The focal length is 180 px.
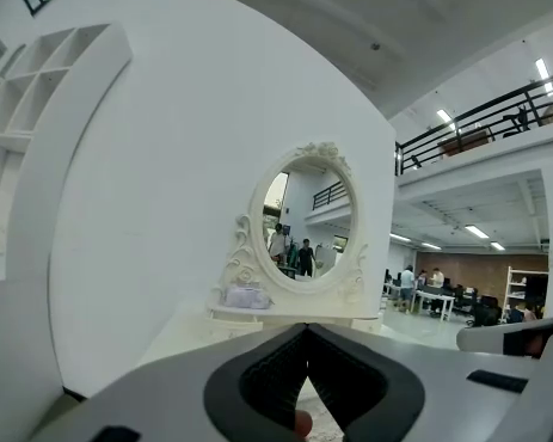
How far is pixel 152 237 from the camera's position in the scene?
65.4 cm

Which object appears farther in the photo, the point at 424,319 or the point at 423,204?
the point at 424,319

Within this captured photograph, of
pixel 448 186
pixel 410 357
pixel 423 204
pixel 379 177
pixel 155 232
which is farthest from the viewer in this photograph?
pixel 423 204

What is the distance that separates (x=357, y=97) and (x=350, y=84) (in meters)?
0.11

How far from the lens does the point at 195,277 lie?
0.67 meters

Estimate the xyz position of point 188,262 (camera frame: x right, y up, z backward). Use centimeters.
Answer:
(-34.8, -15.5, -67.3)

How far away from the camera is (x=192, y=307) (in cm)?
65.1

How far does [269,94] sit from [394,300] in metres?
6.00

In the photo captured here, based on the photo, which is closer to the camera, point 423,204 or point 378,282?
point 378,282

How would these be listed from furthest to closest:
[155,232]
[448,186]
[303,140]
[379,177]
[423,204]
[423,204] > [448,186] > [379,177] > [303,140] > [155,232]

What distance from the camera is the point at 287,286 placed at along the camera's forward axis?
702 millimetres

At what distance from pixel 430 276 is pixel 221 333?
6385 millimetres

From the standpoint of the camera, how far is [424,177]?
7.528ft

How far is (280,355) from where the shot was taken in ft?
0.24

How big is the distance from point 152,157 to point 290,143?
0.60 metres

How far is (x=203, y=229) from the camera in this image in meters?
0.70

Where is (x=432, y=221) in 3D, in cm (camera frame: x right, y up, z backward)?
(365.2, 5.4, -332.2)

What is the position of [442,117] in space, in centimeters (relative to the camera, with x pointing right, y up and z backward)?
(431.6, 295.3, -333.5)

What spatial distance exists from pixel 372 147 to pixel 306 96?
466 mm

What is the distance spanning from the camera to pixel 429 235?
416.9 cm

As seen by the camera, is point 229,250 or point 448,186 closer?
point 229,250

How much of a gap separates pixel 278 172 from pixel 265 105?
353 mm

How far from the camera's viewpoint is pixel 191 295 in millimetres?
658
